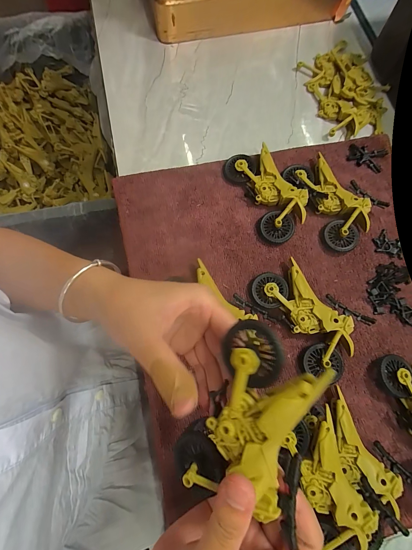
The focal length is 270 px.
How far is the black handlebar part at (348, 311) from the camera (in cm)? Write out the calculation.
Edge pixels: (325, 297), (375, 323)
True size ≈ 5.5 cm
Size in the image = sqrt((375 - 325)^2 + (323 - 297)^2) = 56 px
Depth = focal length * true size / size in the image = 270 * 5.5 / 56 = 26.5 cm
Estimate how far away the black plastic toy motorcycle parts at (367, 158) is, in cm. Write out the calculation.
Edge pixels: (346, 155), (381, 168)
True size ≈ 4.6 cm
Size in the image = sqrt((381 - 346)^2 + (168 - 155)^2) = 37 px
Depth = focal length * true size / size in the image = 270 * 4.6 / 37 = 33.6 cm
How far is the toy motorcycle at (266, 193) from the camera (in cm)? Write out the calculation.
Edge pixels: (236, 155), (287, 240)
True size ≈ 11.1 cm
Size in the image = sqrt((287 - 236)^2 + (240 - 155)^2) = 99 px
Depth = focal length * true size / size in the image = 270 * 11.1 / 99 = 30.3 cm
